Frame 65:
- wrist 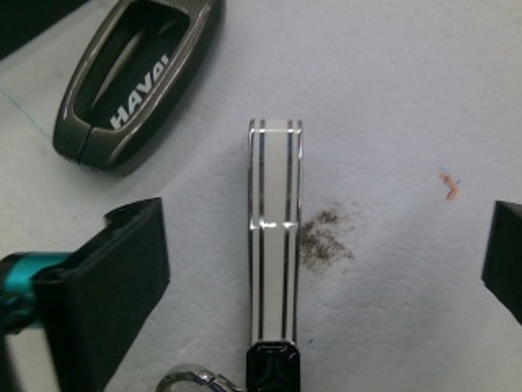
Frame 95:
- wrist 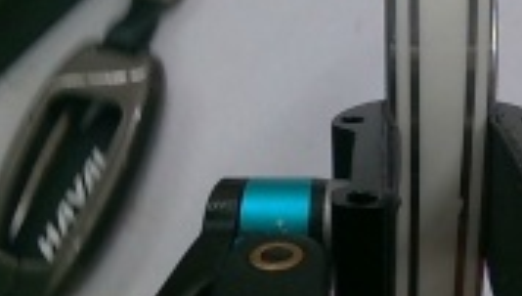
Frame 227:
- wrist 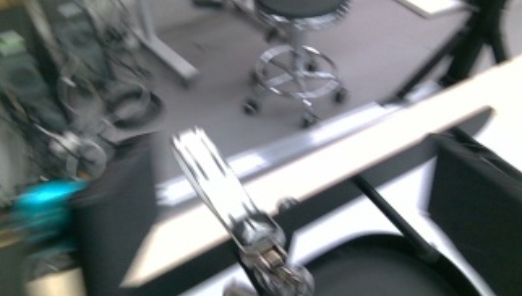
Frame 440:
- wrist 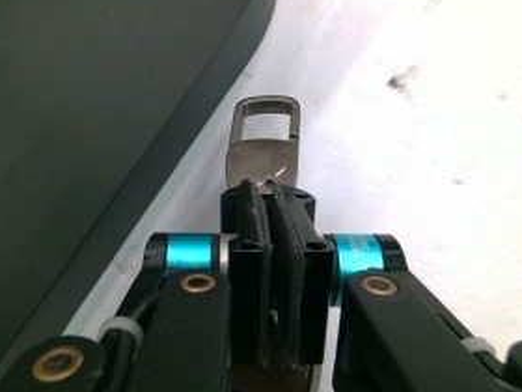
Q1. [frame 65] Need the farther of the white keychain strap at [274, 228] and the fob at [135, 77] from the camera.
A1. The fob.

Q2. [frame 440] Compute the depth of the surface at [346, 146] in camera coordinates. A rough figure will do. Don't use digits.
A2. Fifteen centimetres.

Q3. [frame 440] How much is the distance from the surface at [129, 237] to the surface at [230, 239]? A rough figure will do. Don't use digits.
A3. Seven centimetres.

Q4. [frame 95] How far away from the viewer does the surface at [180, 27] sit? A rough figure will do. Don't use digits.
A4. Twenty-four centimetres.

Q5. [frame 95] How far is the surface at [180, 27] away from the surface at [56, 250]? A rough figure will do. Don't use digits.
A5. Nine centimetres.

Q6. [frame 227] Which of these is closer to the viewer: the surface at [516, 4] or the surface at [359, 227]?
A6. The surface at [359, 227].

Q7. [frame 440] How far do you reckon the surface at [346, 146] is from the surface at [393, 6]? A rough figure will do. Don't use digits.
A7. Seven centimetres.

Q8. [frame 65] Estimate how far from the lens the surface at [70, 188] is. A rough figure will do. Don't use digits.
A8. Thirteen centimetres.

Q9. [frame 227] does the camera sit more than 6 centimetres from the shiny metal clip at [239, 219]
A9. Yes.

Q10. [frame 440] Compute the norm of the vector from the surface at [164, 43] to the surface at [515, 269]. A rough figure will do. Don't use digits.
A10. Fifteen centimetres.

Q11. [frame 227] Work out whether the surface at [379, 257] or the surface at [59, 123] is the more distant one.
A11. The surface at [59, 123].

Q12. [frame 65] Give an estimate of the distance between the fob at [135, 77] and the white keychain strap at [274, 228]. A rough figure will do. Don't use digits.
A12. Eight centimetres.

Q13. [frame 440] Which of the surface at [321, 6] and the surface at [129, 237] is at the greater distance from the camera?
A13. The surface at [321, 6].

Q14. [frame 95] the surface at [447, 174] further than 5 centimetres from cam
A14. Yes.

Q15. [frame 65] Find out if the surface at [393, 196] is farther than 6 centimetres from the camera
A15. Yes.

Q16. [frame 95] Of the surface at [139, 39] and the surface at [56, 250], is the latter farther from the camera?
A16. No.

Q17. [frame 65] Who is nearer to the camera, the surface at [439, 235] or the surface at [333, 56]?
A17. The surface at [439, 235].

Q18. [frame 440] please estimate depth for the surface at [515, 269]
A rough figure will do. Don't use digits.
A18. Fourteen centimetres.

